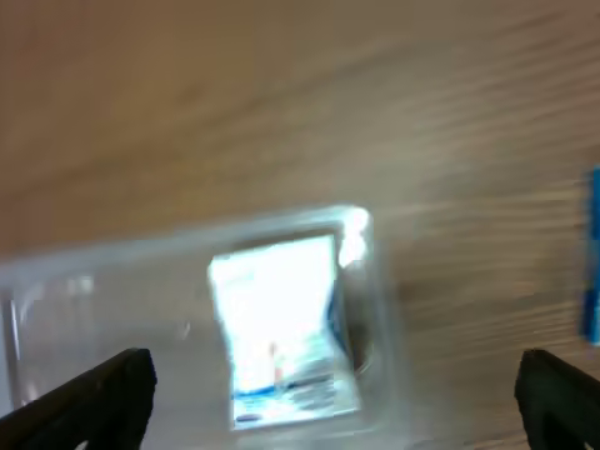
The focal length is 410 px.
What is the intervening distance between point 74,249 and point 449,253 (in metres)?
0.293

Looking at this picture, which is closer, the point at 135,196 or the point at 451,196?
the point at 451,196

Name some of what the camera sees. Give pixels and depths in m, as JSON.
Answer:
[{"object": "white carton", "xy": [285, 326], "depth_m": 0.253}]

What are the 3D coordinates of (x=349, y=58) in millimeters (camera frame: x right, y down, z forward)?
(37, -123, 297)

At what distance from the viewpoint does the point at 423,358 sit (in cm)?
28.0

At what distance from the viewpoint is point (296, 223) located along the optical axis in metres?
0.302

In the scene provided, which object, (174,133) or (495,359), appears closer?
(495,359)

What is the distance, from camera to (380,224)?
0.948ft

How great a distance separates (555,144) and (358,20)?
0.546 ft

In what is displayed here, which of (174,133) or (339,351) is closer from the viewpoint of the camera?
(339,351)

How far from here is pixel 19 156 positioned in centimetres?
35.2

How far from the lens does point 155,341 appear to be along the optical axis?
32.3 centimetres

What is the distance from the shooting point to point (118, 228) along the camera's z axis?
1.090ft

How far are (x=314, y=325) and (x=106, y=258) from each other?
0.185 metres

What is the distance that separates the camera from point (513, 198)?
0.886ft

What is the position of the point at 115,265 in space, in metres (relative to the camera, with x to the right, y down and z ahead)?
(-0.145, 0.032, 0.332)

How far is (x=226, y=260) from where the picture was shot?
0.263m

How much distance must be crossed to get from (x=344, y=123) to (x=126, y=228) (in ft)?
0.620
